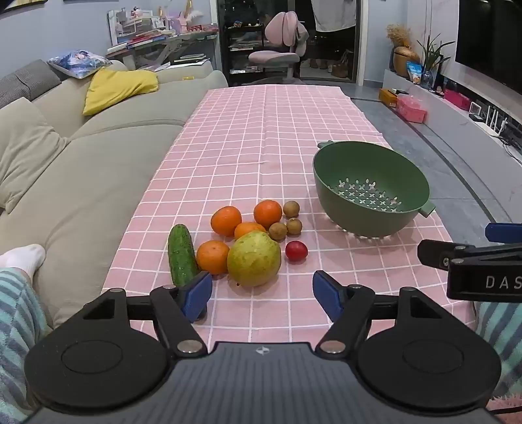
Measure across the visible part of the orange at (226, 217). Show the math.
Actual span ≈ 4.5 cm
Opposite edges: (218, 233), (233, 206)
Span in pixels = sqrt((233 - 218)^2 + (233 - 206)^2) = 31 px
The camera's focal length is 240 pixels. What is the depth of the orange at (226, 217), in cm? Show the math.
Distance from the camera = focal length * actual span / span in pixels = 240 * 4.5 / 31 = 34.8 cm
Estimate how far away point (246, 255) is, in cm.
27.1
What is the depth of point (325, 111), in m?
0.739
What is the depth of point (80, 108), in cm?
91.3
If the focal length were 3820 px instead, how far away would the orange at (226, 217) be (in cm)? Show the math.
Distance from the camera = focal length * actual span / span in pixels = 3820 * 4.5 / 31 = 554.5 cm
